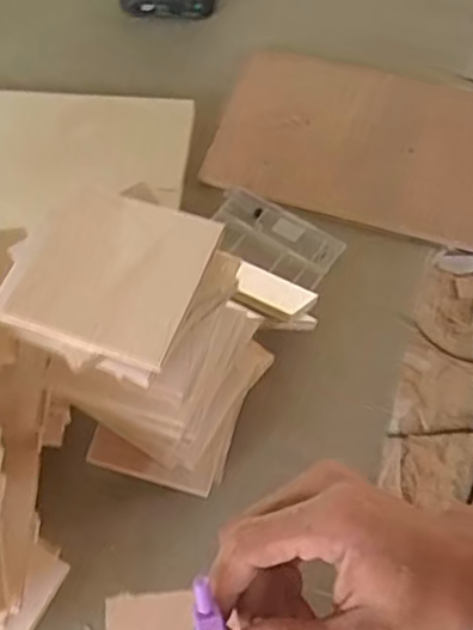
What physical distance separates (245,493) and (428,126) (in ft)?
1.42

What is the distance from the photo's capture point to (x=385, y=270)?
69.1cm

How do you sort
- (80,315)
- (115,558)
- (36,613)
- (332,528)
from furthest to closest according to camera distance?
(115,558)
(36,613)
(80,315)
(332,528)

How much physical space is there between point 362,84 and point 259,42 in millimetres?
545

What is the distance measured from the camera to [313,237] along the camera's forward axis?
2.322ft

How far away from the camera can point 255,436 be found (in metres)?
0.60

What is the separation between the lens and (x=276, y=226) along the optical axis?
718 mm

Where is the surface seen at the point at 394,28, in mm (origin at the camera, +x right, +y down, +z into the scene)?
(277, -506, 1234)

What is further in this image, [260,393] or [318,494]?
[260,393]

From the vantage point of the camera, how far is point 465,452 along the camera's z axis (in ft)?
4.61

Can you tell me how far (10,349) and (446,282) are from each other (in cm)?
125.7

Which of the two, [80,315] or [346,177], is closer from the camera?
[80,315]

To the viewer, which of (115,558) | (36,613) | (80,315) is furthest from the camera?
(115,558)

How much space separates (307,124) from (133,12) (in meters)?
0.29

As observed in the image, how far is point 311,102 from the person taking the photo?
2.549 ft

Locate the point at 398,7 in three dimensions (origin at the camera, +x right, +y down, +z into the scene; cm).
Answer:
(27.5, -52.5, 119.5)

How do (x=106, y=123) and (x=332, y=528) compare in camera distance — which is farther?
(x=106, y=123)

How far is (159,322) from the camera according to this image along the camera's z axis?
15.76 inches

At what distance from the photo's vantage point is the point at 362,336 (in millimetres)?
663

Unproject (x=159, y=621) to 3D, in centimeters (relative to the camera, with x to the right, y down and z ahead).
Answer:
(-4.2, 16.3, 39.5)

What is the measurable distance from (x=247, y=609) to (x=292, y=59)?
2.087 feet

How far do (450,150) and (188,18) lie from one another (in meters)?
0.36

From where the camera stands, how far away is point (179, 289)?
1.351 feet
